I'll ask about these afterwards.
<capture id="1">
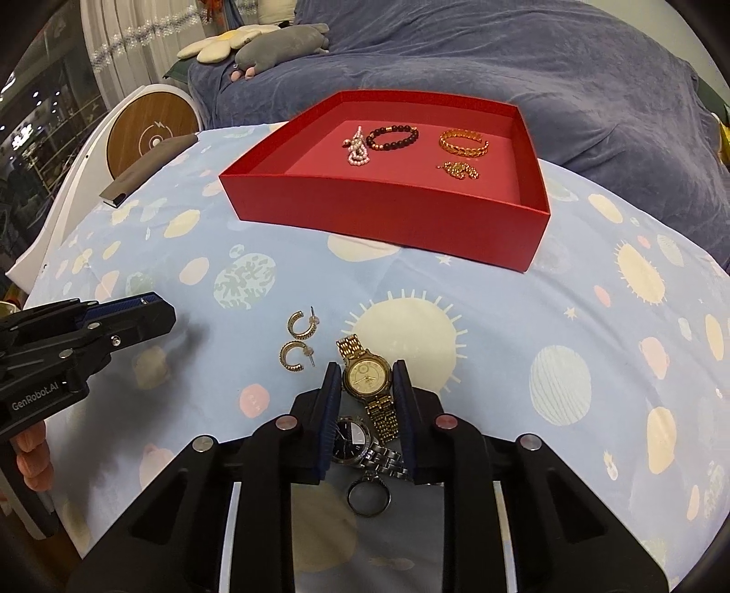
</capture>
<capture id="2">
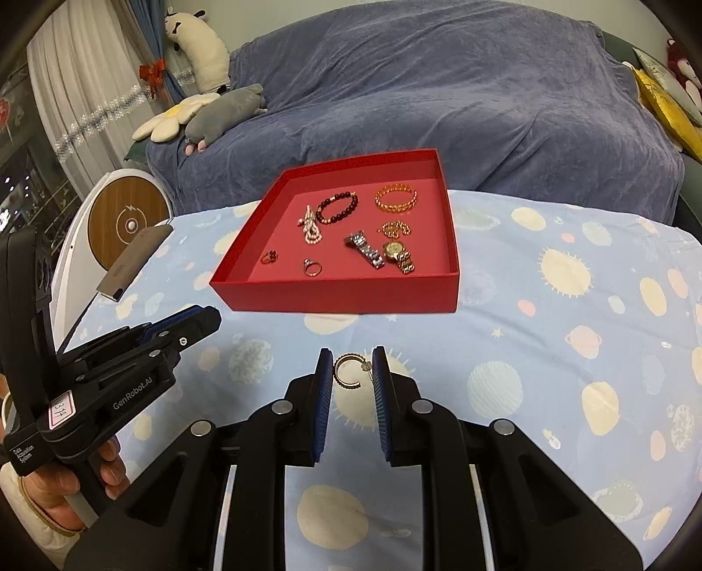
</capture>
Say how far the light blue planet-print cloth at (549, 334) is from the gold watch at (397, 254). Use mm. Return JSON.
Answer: {"estimate_mm": 164}
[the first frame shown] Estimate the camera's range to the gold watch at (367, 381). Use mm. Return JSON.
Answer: {"estimate_mm": 118}
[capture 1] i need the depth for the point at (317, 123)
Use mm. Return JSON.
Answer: {"estimate_mm": 294}
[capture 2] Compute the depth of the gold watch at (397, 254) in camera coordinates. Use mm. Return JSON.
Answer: {"estimate_mm": 263}
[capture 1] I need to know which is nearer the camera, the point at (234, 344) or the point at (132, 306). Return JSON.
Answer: {"estimate": "point at (132, 306)"}
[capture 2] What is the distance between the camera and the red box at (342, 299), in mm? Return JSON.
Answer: {"estimate_mm": 231}
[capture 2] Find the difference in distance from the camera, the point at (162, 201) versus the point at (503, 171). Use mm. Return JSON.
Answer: {"estimate_mm": 384}
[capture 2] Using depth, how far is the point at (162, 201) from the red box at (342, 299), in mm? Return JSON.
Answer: {"estimate_mm": 1236}
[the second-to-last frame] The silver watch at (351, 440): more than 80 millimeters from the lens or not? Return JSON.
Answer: {"estimate": true}
